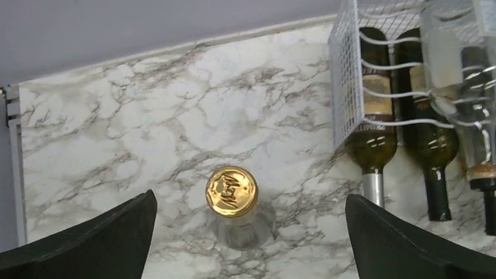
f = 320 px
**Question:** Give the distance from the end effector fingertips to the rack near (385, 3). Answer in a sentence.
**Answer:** From the end effector fingertips to the rack it is 431 mm.

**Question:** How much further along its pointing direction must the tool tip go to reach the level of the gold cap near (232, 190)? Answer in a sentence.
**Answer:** Only counting the approach direction, the gold cap near (232, 190) is forward of the fingertip plane by 16 mm.

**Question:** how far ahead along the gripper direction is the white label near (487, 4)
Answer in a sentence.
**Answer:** The along-axis distance from the fingertips to the white label near (487, 4) works out to 286 mm.

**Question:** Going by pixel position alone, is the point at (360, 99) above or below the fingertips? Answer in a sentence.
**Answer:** In the shot, the point at (360, 99) is above the fingertips.

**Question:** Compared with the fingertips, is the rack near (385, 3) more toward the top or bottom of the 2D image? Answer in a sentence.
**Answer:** The rack near (385, 3) is closer to the top edge than the fingertips.

